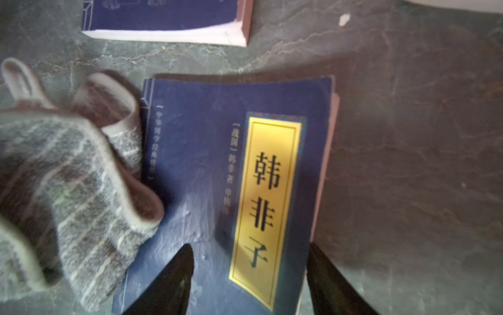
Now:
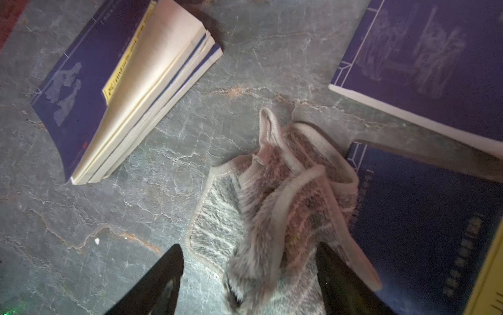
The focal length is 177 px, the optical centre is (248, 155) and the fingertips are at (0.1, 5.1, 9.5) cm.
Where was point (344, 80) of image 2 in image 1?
[90, 21]
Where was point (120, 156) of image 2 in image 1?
out of view
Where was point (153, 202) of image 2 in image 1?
out of view
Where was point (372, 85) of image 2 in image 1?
[116, 16]
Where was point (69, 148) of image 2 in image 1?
out of view
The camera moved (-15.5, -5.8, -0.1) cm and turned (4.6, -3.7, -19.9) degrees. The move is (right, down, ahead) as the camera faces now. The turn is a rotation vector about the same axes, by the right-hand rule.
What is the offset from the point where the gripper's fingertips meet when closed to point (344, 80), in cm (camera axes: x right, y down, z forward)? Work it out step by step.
Match in image 1: (90, 21)
Lens distortion: small
With the camera's turn undone = (90, 21) rotated by (-4.6, 3.7, 19.9) degrees = (164, 9)
Shift in x = 164 - 344 = -180 px
Pixels from centre = 164 - 248 = -84 px
Depth = (focal length * move right - pixels from centre * move ahead) / shift = (177 * (-15.5) - (-84) * (-0.1)) / (-180) = (-2743.5 - 8.4) / (-180) = -2751.9 / (-180) = 15.3 cm
Right of the camera: about 8.3 cm
Down from the camera: about -6.1 cm
Offset = (right, down, depth) - fingertips = (8.3, -6.1, 15.3) - (0.1, 5.1, 9.5) = (8.2, -11.2, 5.8) cm
Would closing now pinch that exact spot? no
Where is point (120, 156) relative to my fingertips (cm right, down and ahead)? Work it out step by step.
Match in image 1: out of view, so can't triangulate
Depth: about 19.1 cm
Right of the camera = (x - centre x) * depth / focal length = (120 - 248) * 19.1 / 177 = -13.8 cm
Down from the camera = (y - centre y) * depth / focal length = (156 - 155) * 19.1 / 177 = 0.1 cm
Offset = (right, down, depth) - fingertips = (-13.8, 0.1, 19.1) - (0.1, 5.1, 9.5) = (-13.9, -5.0, 9.6) cm
Would closing now pinch that exact spot? no
